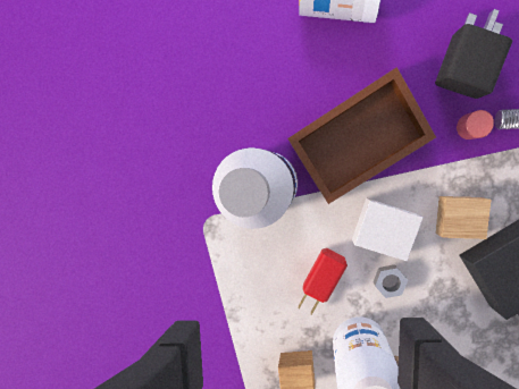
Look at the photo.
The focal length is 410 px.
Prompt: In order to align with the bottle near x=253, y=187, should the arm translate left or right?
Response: Left

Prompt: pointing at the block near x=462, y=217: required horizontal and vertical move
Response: Right by 13.8 cm and up by 2.2 cm

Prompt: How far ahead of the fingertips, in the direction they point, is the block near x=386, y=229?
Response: 19.9 cm

